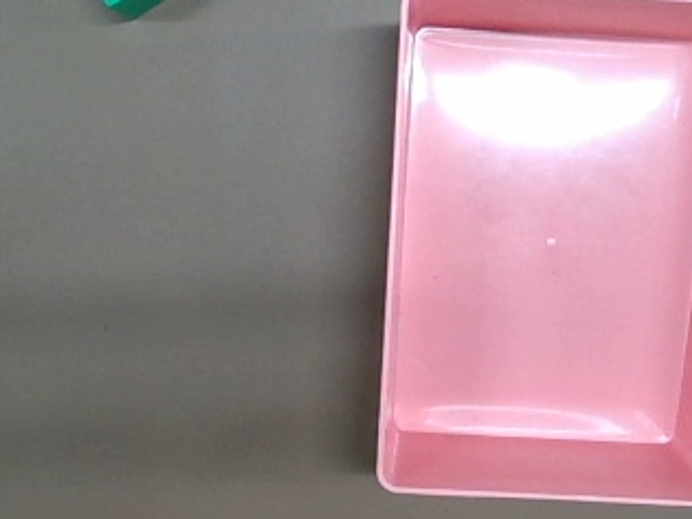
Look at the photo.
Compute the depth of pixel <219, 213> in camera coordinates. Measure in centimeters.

62.8 cm

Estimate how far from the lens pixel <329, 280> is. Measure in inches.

24.8 in

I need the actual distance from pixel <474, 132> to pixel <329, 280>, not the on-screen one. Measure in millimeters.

151 mm

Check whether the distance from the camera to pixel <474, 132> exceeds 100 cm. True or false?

False

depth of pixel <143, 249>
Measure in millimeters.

634 mm

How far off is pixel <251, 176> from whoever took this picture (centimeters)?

62.5 cm

